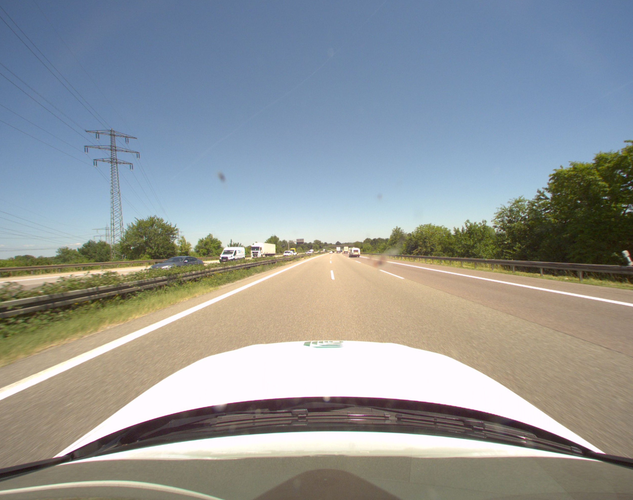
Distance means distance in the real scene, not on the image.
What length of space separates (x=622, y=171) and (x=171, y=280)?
24.1 meters

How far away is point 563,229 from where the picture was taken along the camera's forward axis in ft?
51.2

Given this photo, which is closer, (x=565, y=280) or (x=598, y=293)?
(x=598, y=293)

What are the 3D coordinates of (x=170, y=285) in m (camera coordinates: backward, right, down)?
(-9.63, -5.70, 1.35)

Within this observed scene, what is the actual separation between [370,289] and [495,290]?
14.5ft

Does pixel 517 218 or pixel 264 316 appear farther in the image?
pixel 517 218

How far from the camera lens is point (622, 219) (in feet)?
42.8

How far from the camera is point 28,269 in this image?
20.2 meters

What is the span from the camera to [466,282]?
10.8 metres

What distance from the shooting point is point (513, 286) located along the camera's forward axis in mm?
9504

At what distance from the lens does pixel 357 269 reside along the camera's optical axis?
773 inches

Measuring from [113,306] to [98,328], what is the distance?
1738mm

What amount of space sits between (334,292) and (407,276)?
21.4 ft

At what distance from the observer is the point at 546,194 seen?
1812cm

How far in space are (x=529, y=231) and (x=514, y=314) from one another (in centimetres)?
1894

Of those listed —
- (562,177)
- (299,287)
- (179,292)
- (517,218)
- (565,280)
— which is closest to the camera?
(179,292)

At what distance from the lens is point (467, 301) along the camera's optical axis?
6985 millimetres

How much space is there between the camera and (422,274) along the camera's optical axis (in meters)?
15.1

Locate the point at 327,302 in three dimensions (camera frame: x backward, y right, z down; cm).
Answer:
(-712, 33, 152)

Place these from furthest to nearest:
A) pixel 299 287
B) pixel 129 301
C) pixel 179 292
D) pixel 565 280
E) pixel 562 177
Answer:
pixel 562 177 → pixel 565 280 → pixel 299 287 → pixel 179 292 → pixel 129 301

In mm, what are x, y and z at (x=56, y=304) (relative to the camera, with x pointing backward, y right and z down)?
(-5521, -5764, 1194)

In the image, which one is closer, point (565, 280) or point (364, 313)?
point (364, 313)

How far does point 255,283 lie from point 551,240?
760 inches
